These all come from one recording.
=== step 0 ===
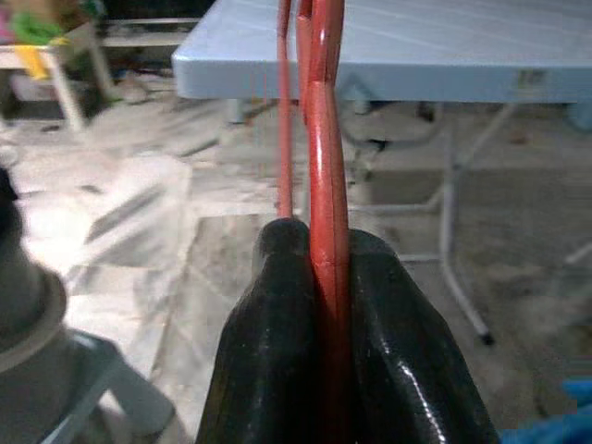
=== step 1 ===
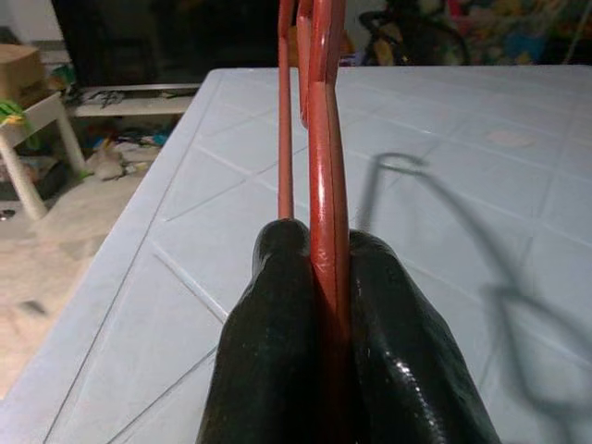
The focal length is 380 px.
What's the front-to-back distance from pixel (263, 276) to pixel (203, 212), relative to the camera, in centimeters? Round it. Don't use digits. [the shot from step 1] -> twenty-two centimetres
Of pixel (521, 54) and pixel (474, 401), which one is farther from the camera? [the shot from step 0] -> pixel (521, 54)
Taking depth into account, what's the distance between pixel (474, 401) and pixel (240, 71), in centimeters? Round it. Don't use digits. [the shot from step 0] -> thirty-eight centimetres
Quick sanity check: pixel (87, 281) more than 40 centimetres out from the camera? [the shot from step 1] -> no
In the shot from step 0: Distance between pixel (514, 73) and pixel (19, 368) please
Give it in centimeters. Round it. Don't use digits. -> sixty-three centimetres
